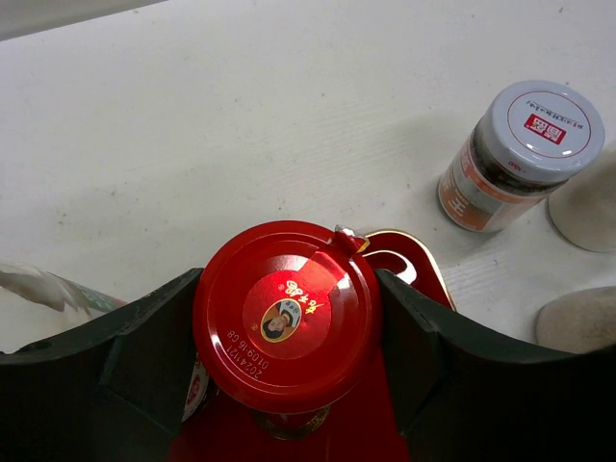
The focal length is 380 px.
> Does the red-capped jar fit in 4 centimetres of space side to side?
No
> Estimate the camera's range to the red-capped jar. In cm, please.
Approx. 12.7 centimetres
